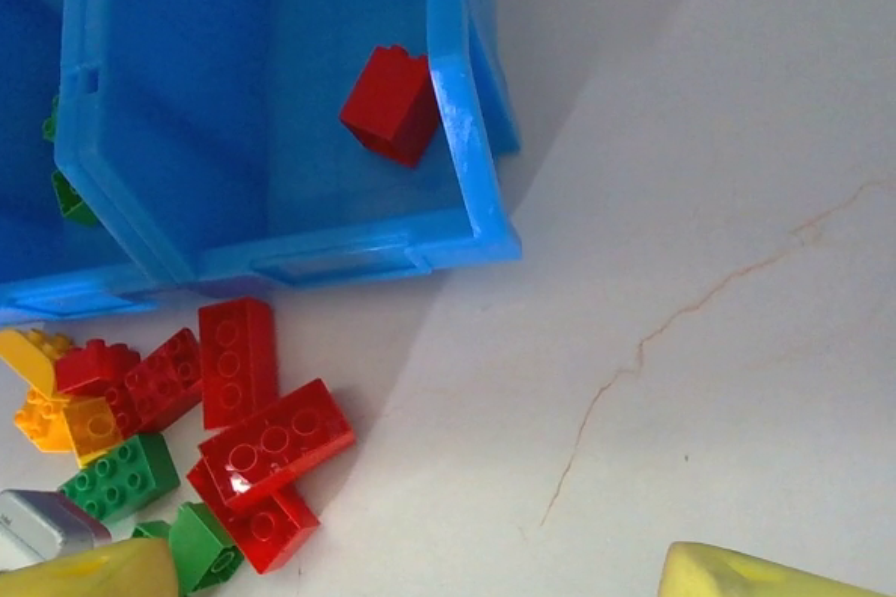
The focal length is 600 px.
If a tool sweeps the green brick at pixel 127,478 leftward in the camera image, does the green brick at pixel 127,478 get closer to the red lego at pixel 391,112? no
Which way, left or right in the camera's view, would the green brick at pixel 127,478 move if kicked on the side turned toward the red lego at pixel 391,112? left
